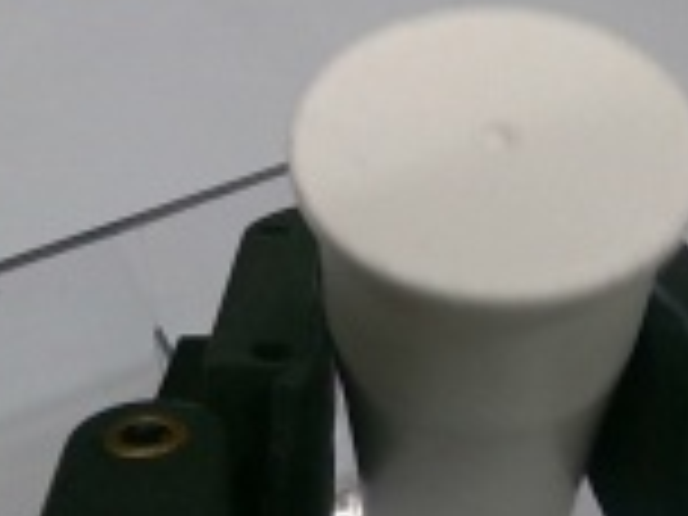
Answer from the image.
Which is the far one, pixel [599, 165] or pixel [138, 196]?
A. pixel [138, 196]
B. pixel [599, 165]
A
Estimate the camera's range to pixel [228, 205].
A. 10.9 cm
B. 6.2 cm
A
Compute the depth of pixel [482, 115] in camera coordinates.
A. 7.6 cm
B. 3.5 cm
A
From where this photo was taken, how far away is pixel [645, 414]?
A. 18.3 cm
B. 8.8 cm
B
In this picture, how far from the camera is pixel [6, 364]?
A. 11.5 cm
B. 17.8 cm
C. 7.4 cm
A
Work out how far pixel [373, 160] is from the camera's viewpoint.
A. 41.0 cm
B. 13.1 cm
C. 7.4 cm
D. 23.2 cm
C
how far is it pixel [228, 205] to pixel [138, 196]
A. 7.6 cm
B. 14.2 cm
C. 4.0 cm
D. 2.1 cm
B
